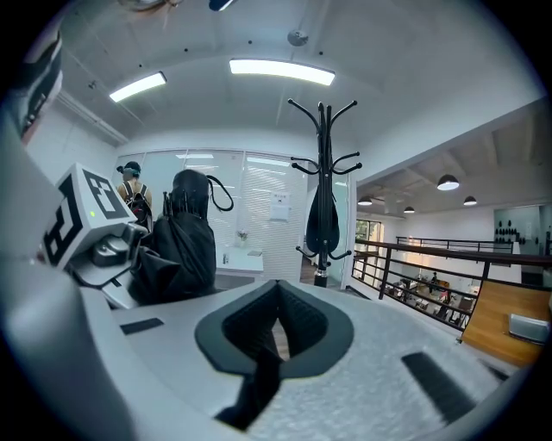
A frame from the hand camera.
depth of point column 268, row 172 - 2.17 metres
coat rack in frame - yes
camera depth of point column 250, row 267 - 1.15 metres
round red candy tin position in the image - can't see any round red candy tin
